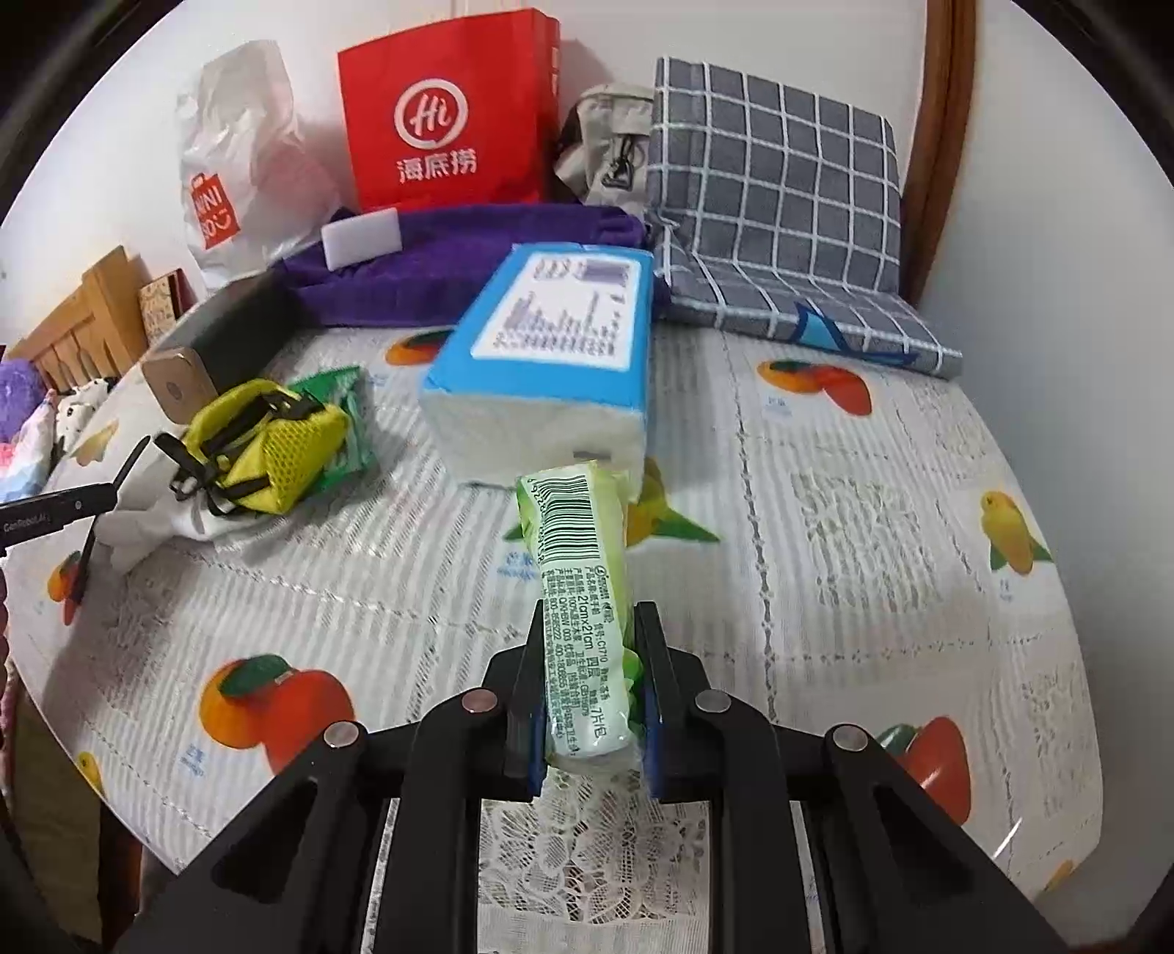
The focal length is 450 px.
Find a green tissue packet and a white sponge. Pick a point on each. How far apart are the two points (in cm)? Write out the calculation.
Green tissue packet: pixel (583, 586), depth ~ 9.3 cm
White sponge: pixel (361, 236), depth ~ 35.1 cm
Gap in the image plane ~ 36.4 cm
Depth gap = 35.1 - 9.3 = 25.8 cm
Straight-line distance = sqrt(gap in the image plane**2 + depth gap**2) = sqrt(36.4**2 + 25.8**2) = 44.6 cm
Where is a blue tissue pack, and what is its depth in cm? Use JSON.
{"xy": [550, 351], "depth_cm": 17.2}
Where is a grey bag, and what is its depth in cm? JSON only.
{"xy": [610, 139], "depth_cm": 35.9}
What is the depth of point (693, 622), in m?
0.16
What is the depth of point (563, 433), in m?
0.17
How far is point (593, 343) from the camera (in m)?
0.18
